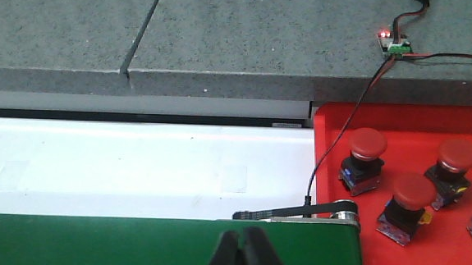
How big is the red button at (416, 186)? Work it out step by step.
Physical size ≈ 3.5 cm
Edges: (400, 203), (426, 178)
Size in pixels = sqrt((426 - 400)^2 + (203 - 178)^2) = 36 px
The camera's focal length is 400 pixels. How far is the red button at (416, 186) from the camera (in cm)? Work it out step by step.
Distance from the camera = focal length * physical size / size in pixels = 400 * 3.5 / 36 = 38.9 cm
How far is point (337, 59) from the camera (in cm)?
46.9
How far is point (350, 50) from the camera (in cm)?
48.0
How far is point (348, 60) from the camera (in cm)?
46.7
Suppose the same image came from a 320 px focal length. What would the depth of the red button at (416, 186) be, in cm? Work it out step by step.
Distance from the camera = focal length * physical size / size in pixels = 320 * 3.5 / 36 = 31.1 cm
